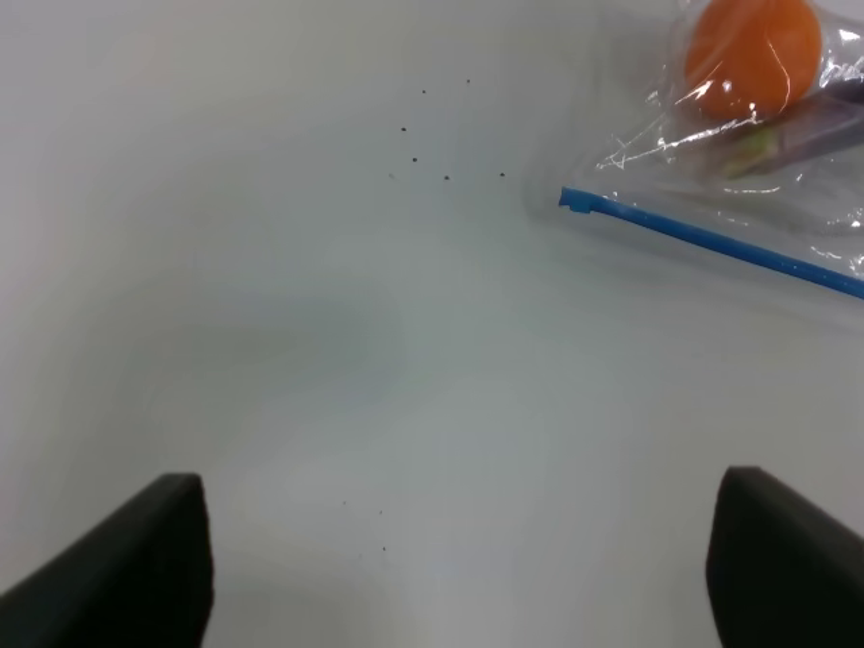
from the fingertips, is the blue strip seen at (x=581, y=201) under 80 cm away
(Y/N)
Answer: Y
